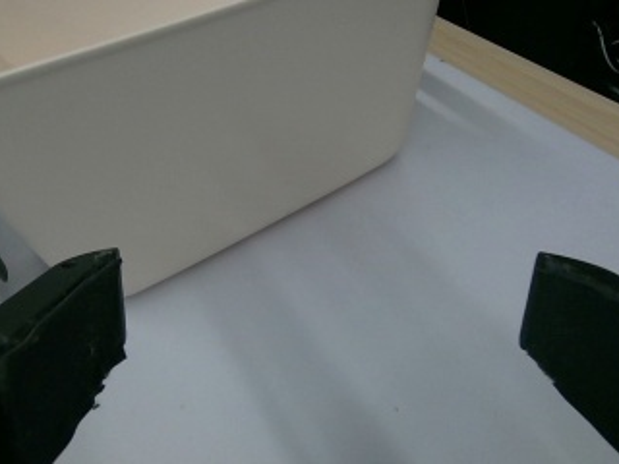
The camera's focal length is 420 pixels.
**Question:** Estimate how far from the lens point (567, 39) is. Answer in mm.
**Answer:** 1319mm.

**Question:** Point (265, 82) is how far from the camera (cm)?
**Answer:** 18.1cm.

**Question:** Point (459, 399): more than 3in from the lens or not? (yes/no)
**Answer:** Yes.

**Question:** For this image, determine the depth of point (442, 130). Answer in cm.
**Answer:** 33.3cm.

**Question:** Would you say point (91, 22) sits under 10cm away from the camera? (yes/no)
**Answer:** No.

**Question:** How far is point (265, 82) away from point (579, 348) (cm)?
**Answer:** 15.0cm.

